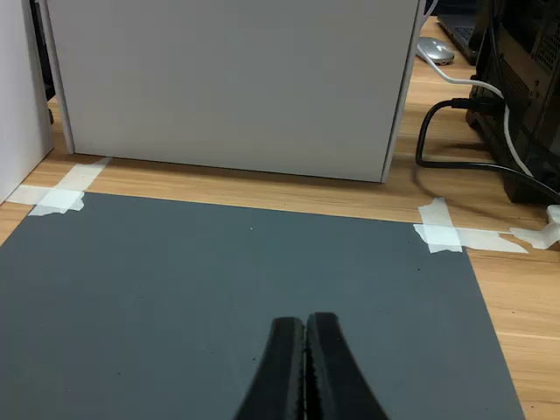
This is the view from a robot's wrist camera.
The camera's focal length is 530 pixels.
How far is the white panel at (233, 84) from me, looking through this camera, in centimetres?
52.9 cm
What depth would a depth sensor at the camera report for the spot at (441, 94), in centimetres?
82.4 cm
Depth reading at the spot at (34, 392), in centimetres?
33.6 cm
